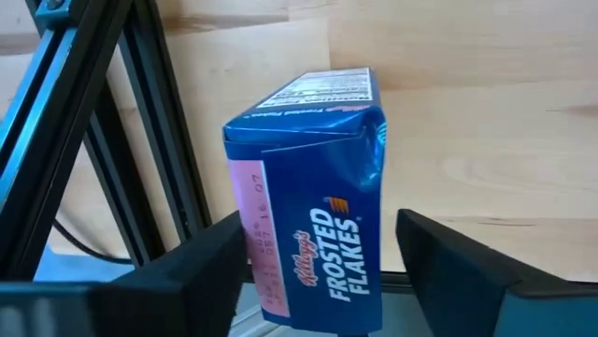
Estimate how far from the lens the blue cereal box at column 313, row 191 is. Looks like 77mm.
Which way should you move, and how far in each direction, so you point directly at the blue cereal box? You'd go 7mm to the left and 24mm up.
